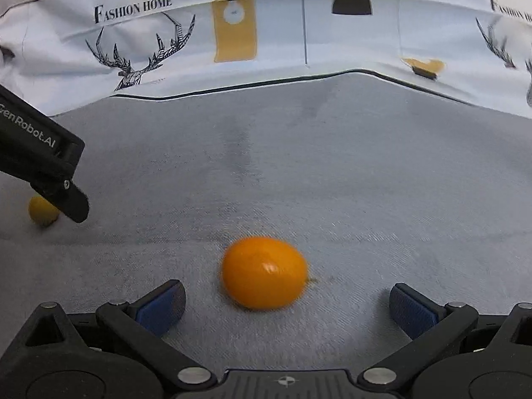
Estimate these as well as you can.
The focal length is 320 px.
[request] Sweeping the orange oval fruit near (265, 272) closer to the yellow fruit near (42, 210): fingers go on which side of the orange oval fruit near (265, 272), left or right, in the camera view?
[reply] right
[request] If this photo were flipped top-to-bottom, which side of the yellow fruit near (42, 210) would the orange oval fruit near (265, 272) be on: left or right?
[reply] right
